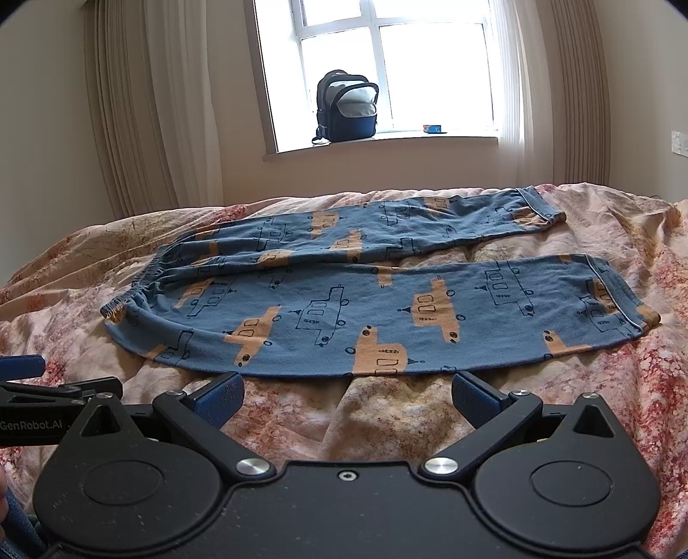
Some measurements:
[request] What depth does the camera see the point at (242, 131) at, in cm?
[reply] 149.8 cm.
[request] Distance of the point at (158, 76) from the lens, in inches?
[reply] 49.5 in.
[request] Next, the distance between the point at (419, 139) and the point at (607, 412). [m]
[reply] 1.566 m.
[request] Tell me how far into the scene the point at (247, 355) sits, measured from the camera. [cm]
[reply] 25.0 cm.
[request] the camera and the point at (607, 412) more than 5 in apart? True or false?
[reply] False.
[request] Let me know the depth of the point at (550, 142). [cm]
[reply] 110.7 cm.
